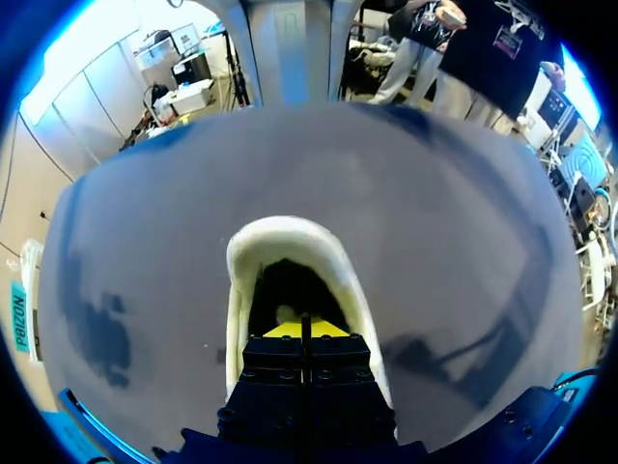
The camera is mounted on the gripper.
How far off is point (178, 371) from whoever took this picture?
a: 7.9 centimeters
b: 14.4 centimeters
b
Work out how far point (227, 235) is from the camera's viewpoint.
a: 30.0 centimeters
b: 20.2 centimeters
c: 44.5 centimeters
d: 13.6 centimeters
b
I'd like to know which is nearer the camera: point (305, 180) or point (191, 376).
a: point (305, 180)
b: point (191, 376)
b
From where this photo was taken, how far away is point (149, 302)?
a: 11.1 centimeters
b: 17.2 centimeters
b
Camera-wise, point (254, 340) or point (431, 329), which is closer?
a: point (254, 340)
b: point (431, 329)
a
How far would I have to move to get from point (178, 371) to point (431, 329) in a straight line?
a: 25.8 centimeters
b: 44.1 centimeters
a
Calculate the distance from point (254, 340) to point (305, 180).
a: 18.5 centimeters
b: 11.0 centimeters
a
